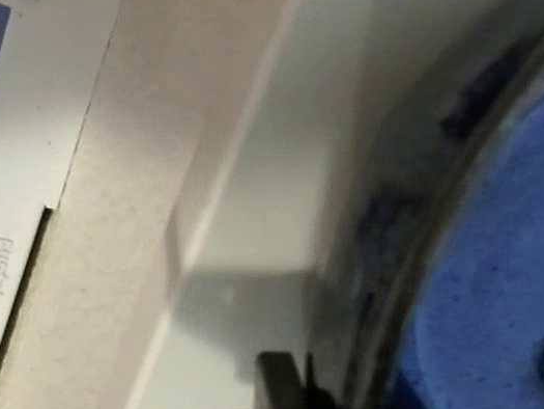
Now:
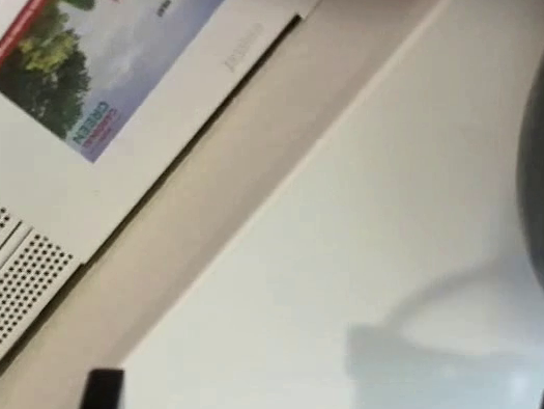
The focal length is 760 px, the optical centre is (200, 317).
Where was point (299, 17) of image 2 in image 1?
[50, 209]
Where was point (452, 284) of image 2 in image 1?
out of view
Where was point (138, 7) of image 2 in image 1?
out of view
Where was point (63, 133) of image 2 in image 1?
out of view
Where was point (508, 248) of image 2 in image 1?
out of view
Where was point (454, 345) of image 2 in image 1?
out of view
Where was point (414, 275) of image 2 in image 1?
out of view
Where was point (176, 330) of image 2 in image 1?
out of view
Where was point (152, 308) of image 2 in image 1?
out of view
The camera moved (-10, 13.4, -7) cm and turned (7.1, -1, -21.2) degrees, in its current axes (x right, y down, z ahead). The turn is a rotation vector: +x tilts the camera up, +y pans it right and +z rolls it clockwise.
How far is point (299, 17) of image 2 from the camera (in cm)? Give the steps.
Match in image 1: (50, 209)
Lens distortion: small
Without the rotation = (50, 209) rotated by (-7.1, 1, 21.2) degrees = (97, 258)
Parallax in y = 258 - 17 = 241 px
Pixels from centre = 258 - 317 = -59 px
Depth = (focal length · move down - pixels from centre · move ahead) / parallax = (760 · 13.4 - (-59) · (-7)) / 241 = (10184 - 413) / 241 = 9771 / 241 = 40.5 cm
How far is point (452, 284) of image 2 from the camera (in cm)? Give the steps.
Match in image 1: out of view, so can't triangulate
Estimated depth ≈ 29.7 cm
